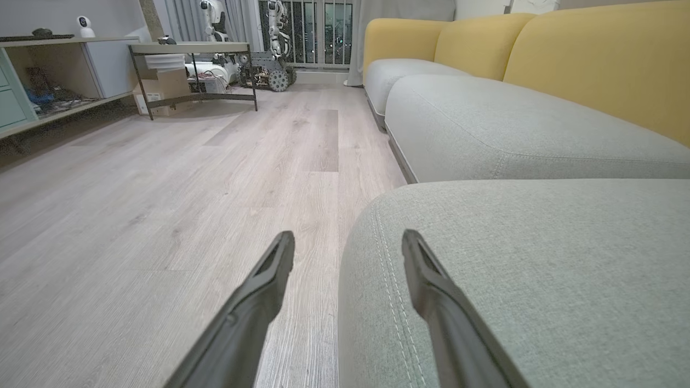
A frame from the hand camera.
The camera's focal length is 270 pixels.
depth from camera for point (639,50)
In m, please.
~0.74 m
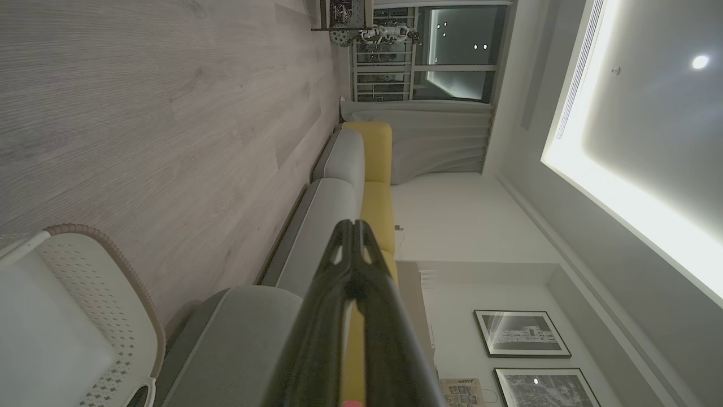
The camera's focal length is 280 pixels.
depth from camera for point (483,269)
In m, please.
~2.50 m
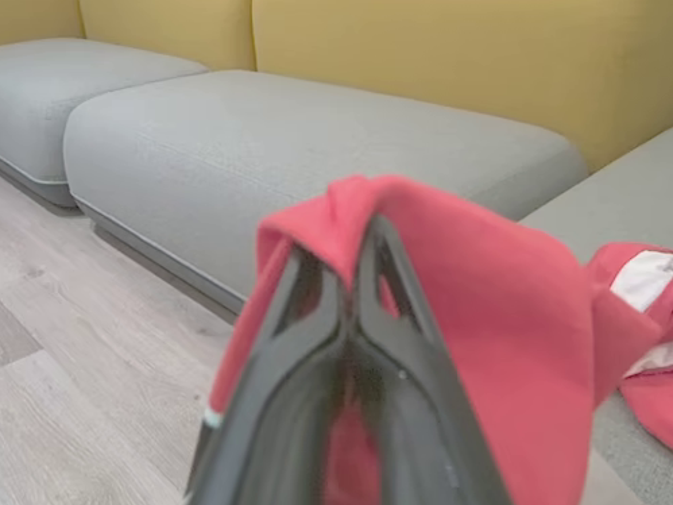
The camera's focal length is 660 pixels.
depth from camera for point (70,134)
In m, please.
~1.61 m
